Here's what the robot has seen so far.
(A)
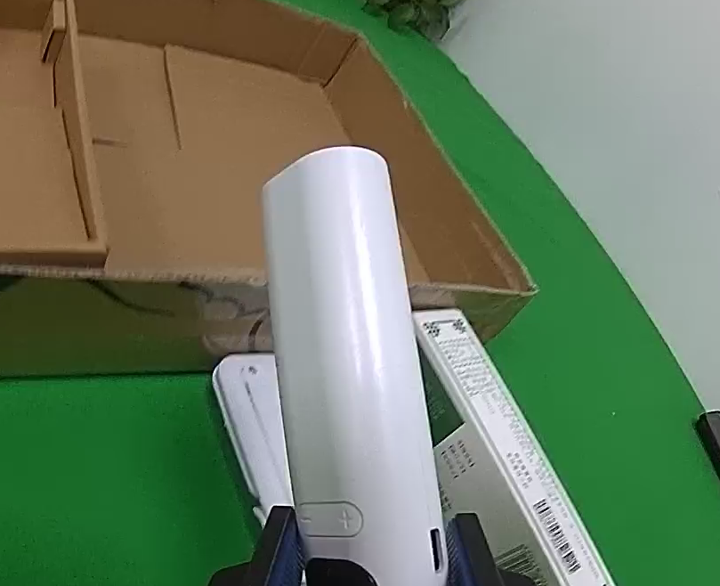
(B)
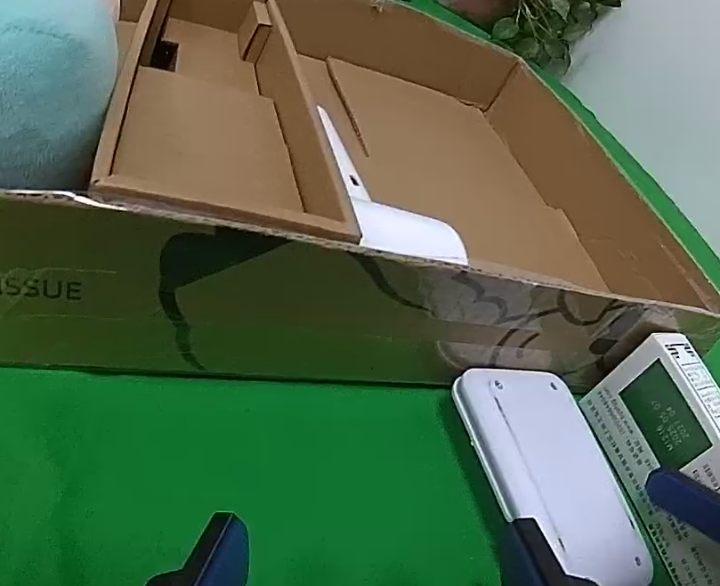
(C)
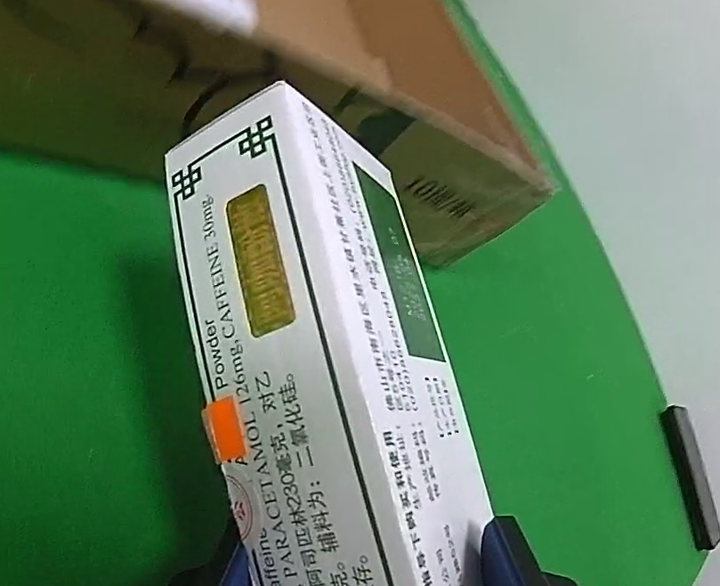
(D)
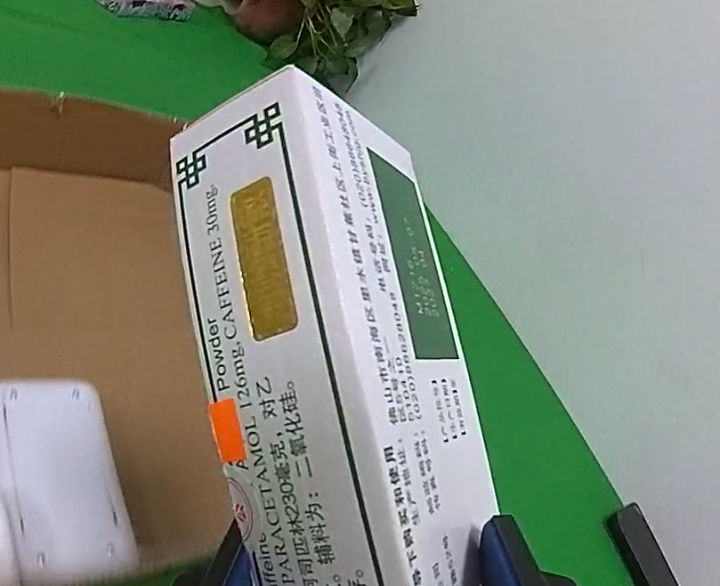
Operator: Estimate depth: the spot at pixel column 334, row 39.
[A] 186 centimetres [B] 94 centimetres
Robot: B
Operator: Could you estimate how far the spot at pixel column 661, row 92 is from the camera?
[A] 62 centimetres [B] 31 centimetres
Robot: A
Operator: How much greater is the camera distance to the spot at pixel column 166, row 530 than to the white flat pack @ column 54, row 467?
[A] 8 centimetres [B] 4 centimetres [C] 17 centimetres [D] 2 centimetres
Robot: B
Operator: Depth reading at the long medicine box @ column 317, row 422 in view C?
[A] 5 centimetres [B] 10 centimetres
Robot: B
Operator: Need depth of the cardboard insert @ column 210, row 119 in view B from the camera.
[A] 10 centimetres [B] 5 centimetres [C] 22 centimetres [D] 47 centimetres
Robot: C
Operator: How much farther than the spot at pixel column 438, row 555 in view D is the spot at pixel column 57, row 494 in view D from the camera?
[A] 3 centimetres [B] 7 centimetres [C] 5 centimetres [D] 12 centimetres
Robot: D
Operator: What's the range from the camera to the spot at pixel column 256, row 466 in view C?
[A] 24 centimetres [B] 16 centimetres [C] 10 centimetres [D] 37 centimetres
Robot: C
